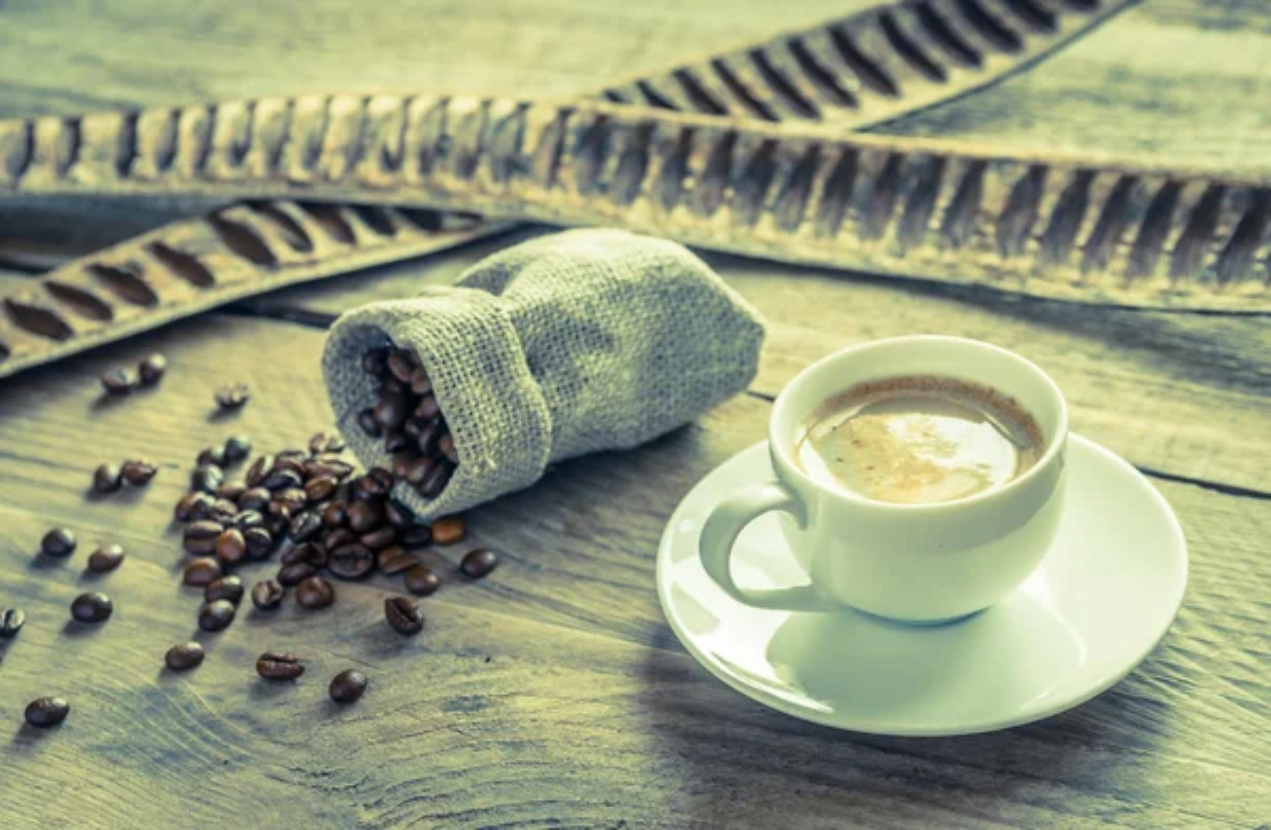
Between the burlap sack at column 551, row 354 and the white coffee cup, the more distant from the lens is the burlap sack.
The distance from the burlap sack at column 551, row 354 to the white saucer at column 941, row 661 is 6 inches.
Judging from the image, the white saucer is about 5 inches long.
